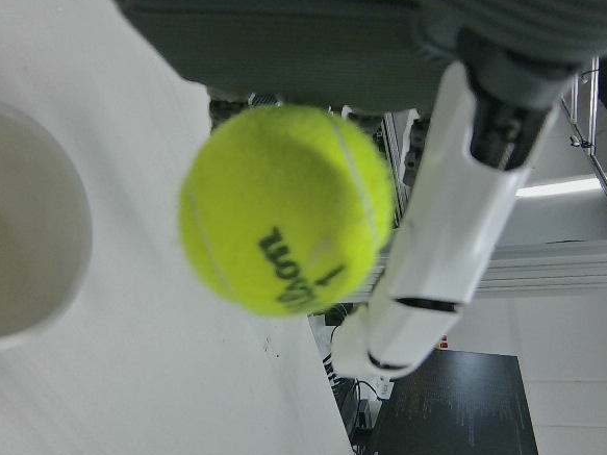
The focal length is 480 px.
### What's the z-distance of the spot at pixel (3, 149) from the camera?
A) 6 centimetres
B) 41 centimetres
C) 11 centimetres
D) 22 centimetres
D

### Which one is farther, camera-wise: the spot at pixel (212, 259) or the spot at pixel (504, 433)?
A) the spot at pixel (504, 433)
B) the spot at pixel (212, 259)
A

### dist the spot at pixel (212, 259) to the spot at pixel (359, 370)?
A) 5 centimetres
B) 3 centimetres
C) 2 centimetres
D) 1 centimetre
A

### Where along the depth axis is the spot at pixel (408, 429), counting from the camera?
A) 104 centimetres
B) 48 centimetres
A

